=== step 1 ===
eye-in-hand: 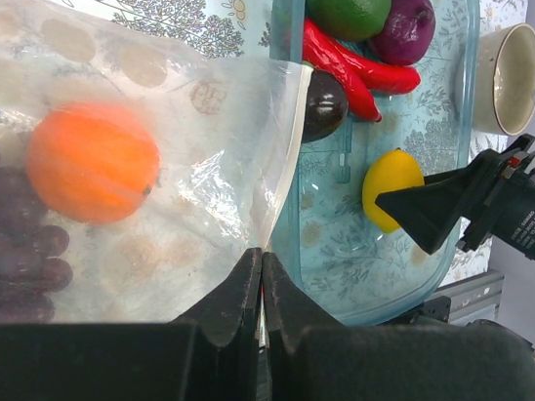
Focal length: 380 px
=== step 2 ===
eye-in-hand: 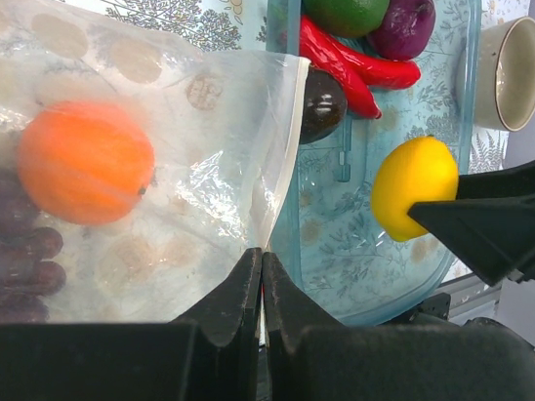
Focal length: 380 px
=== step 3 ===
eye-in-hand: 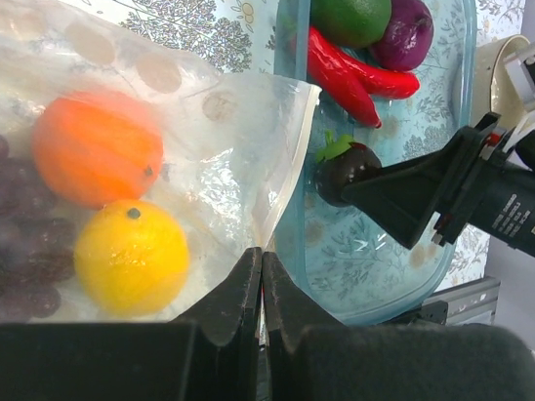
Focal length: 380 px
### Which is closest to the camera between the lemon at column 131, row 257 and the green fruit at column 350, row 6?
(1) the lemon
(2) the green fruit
(1) the lemon

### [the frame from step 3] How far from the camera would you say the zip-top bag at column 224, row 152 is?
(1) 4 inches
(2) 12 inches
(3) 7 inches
(2) 12 inches

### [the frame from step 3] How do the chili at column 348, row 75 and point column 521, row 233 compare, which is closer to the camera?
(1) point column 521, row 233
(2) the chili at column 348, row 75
(1) point column 521, row 233

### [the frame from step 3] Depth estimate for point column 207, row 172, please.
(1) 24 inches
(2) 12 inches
(2) 12 inches

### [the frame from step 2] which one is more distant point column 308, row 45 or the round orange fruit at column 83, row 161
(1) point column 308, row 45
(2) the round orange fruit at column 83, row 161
(1) point column 308, row 45

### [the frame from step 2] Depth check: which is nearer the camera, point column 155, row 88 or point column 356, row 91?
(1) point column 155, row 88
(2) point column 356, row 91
(1) point column 155, row 88

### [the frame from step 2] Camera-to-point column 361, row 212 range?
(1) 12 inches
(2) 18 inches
(2) 18 inches

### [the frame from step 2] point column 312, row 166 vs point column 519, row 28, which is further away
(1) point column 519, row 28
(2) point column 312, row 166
(1) point column 519, row 28

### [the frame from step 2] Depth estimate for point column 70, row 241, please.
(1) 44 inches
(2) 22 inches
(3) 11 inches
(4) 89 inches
(3) 11 inches

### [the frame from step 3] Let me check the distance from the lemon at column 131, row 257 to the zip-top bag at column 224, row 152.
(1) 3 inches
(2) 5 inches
(2) 5 inches

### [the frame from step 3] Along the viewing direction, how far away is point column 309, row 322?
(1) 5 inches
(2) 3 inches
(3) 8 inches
(2) 3 inches

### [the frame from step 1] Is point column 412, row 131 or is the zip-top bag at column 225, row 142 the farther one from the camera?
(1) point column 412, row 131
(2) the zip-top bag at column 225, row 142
(1) point column 412, row 131

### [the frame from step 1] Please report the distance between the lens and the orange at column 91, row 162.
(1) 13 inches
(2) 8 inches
(2) 8 inches

